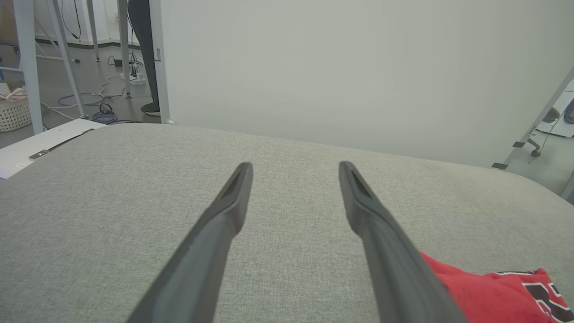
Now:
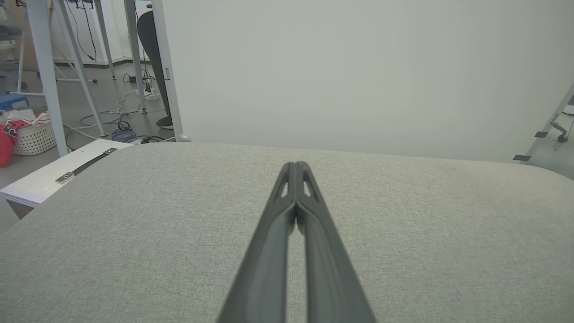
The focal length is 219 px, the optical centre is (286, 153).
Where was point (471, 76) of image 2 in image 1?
[458, 83]
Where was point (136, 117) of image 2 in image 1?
[119, 101]
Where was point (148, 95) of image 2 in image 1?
[134, 79]
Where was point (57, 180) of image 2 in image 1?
[31, 157]
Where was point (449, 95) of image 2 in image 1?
[436, 100]
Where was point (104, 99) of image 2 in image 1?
[86, 81]
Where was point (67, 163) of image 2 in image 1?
[42, 141]
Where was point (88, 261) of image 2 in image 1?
[64, 233]
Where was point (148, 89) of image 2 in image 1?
[134, 74]
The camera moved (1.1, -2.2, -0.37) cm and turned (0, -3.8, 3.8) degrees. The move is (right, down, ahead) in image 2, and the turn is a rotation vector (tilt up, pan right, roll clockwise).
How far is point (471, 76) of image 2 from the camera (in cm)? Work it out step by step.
Same point in image 1: (458, 83)
Lens distortion: small
Corrected for the turn = (458, 83) rotated by (0, 3.8, -3.8) degrees = (477, 67)
Parallax in y = 67 − 76 = -9 px, too small to triangulate
Estimated depth ≈ 59.3 cm
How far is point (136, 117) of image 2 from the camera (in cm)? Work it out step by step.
Same point in image 1: (119, 101)
Lens distortion: small
Corrected for the turn = (119, 101) rotated by (0, 3.8, -3.8) degrees = (138, 114)
Parallax in y = 114 − 117 = -3 px, too small to triangulate
Estimated depth ≈ 144.6 cm
